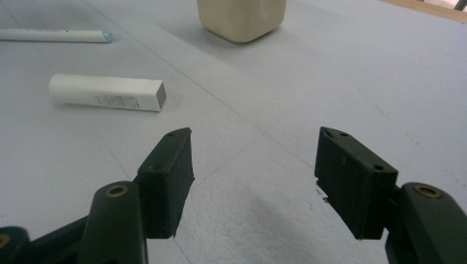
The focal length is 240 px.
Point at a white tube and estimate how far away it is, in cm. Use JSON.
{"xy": [13, 34], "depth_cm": 27.5}
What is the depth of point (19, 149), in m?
0.17
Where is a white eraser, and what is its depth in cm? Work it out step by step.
Position in the image: (109, 91)
Edge pixels: (49, 88), (166, 96)
Apparent span = sqrt((166 - 49)**2 + (96 - 88)**2) = 117 px
True span ~ 9.0 cm
Depth = focal length * true span / apparent span = 240 * 9.0 / 117 = 18.5 cm
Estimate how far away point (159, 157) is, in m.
0.07
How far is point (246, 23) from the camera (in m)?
0.24
